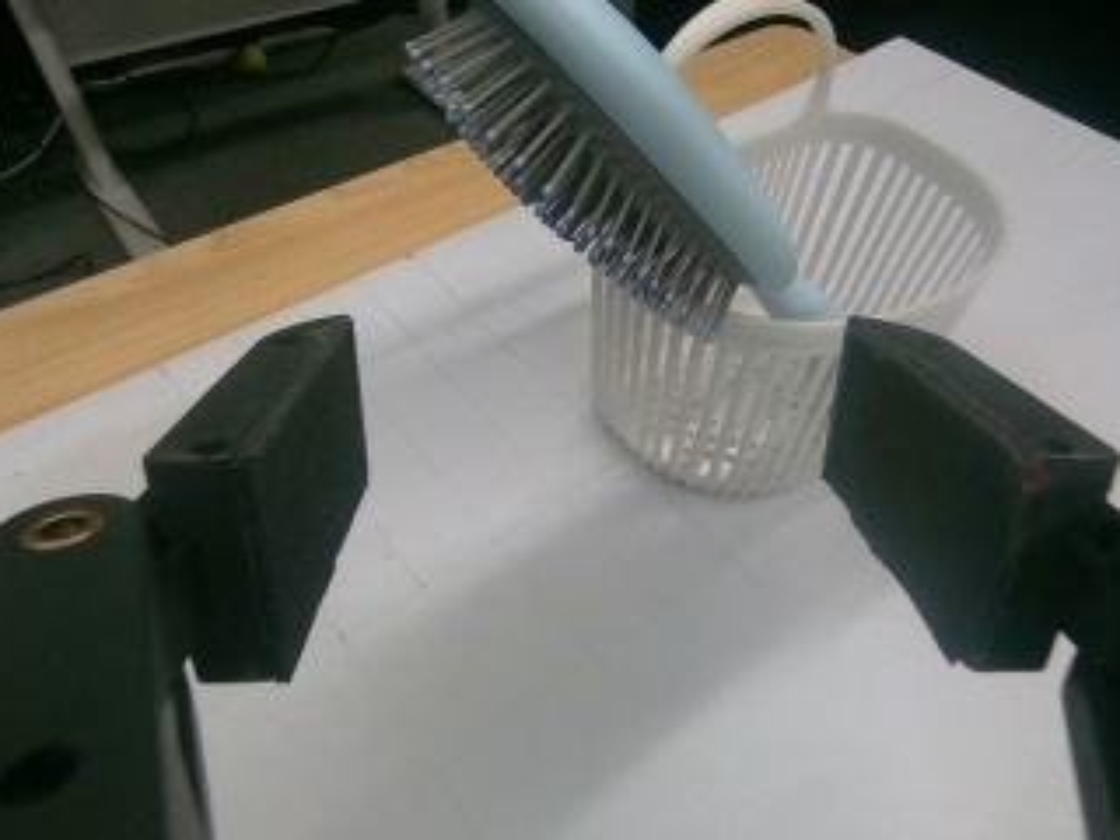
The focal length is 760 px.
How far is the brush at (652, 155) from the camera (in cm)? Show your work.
Physical span ≈ 4.0 cm
Opposite edges: (562, 235), (704, 111)
Span in the image = sqrt((704 - 562)^2 + (235 - 111)^2) = 189 px
Depth = focal length * physical span / span in the image = 760 * 4.0 / 189 = 16.1 cm
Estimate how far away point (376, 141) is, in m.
1.645
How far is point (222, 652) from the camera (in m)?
0.079
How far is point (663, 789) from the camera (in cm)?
21.9
